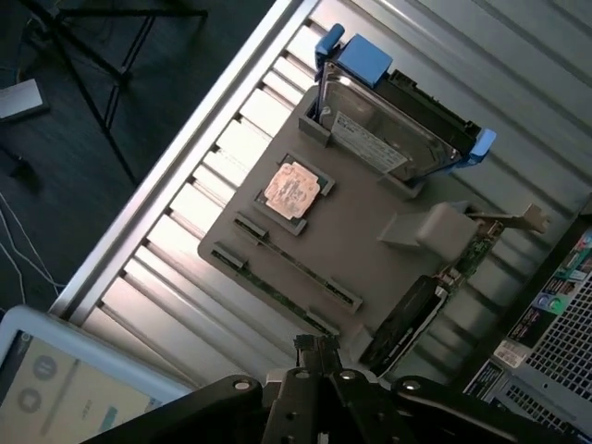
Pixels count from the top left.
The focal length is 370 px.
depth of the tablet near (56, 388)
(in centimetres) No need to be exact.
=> 34
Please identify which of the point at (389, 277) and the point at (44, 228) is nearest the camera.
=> point at (389, 277)
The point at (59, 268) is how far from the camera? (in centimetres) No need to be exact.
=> 122
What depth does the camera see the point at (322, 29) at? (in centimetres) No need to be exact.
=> 37
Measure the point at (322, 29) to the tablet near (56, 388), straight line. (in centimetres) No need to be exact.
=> 44
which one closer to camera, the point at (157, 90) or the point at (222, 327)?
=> point at (222, 327)
